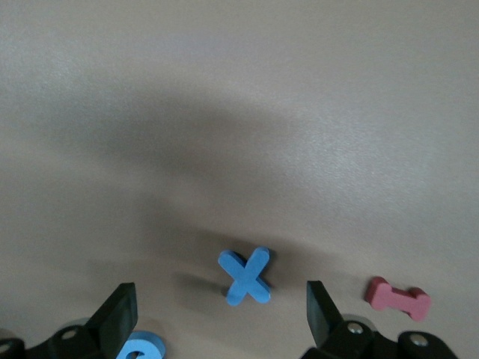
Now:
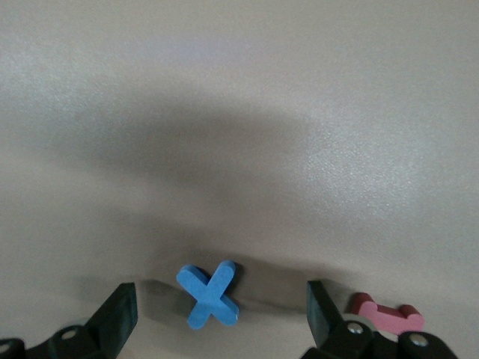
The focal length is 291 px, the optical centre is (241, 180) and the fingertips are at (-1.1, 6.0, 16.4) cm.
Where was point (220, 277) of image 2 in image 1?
[257, 260]
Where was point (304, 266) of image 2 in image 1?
[329, 252]
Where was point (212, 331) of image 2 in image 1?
[247, 307]
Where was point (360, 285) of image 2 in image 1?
[376, 269]
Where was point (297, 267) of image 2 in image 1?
[323, 253]
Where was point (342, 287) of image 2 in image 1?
[361, 271]
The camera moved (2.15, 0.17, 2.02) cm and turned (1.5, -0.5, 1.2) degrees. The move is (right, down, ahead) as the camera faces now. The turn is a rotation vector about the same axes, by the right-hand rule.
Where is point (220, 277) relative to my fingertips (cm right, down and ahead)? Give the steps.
Match in image 1: (257, 260)
Lens distortion: small
Corrected for the turn = (257, 260) rotated by (-1.5, 0.5, -1.2) degrees = (261, 268)
Shift in x = 261 - 220 = 41 px
Pixels from centre = 261 - 241 = 20 px
Depth = (focal length · move right - pixels from centre · move ahead) / shift = (291 · 2.15 - 20 · 2.02) / 41 = (625.65 - 40.4) / 41 = 585.25 / 41 = 14.3 cm
Right of the camera = (x - centre x) · depth / focal length = (220 - 241) · 14.3 / 291 = -1.0 cm
Down from the camera = (y - centre y) · depth / focal length = (277 - 180) · 14.3 / 291 = 4.8 cm
Offset = (right, down, depth) - fingertips = (-1.0, 4.8, 14.3) - (-1.1, 6.0, 16.4) = (0.1, -1.2, -2.1) cm
Would closing now pinch that exact spot? maybe
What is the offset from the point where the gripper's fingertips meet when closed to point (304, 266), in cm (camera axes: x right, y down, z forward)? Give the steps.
Match in image 1: (329, 252)
Lens distortion: small
Corrected for the turn = (329, 252) rotated by (-1.5, 0.5, -1.2) degrees = (334, 258)
Shift in x = 334 - 304 = 30 px
Pixels from centre = 334 - 241 = 93 px
Depth = (focal length · move right - pixels from centre · move ahead) / shift = (291 · 2.15 - 93 · 2.02) / 30 = (625.65 - 187.86) / 30 = 437.79 / 30 = 14.6 cm
Right of the camera = (x - centre x) · depth / focal length = (304 - 241) · 14.6 / 291 = 3.2 cm
Down from the camera = (y - centre y) · depth / focal length = (266 - 180) · 14.6 / 291 = 4.3 cm
Offset = (right, down, depth) - fingertips = (3.2, 4.3, 14.6) - (-1.1, 6.0, 16.4) = (4.3, -1.7, -1.8) cm
Would closing now pinch that exact spot? maybe
